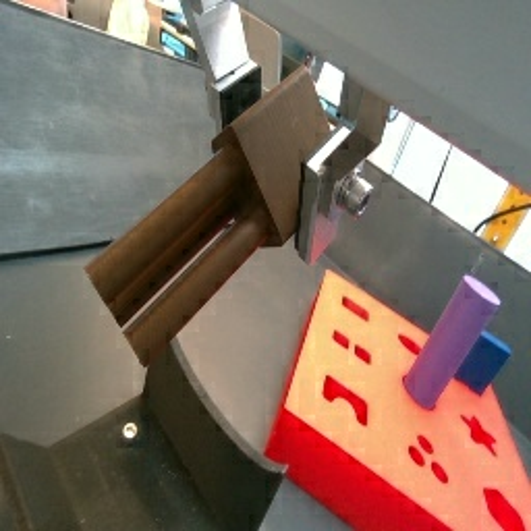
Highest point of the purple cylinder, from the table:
15 cm
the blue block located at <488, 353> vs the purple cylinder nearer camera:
the purple cylinder
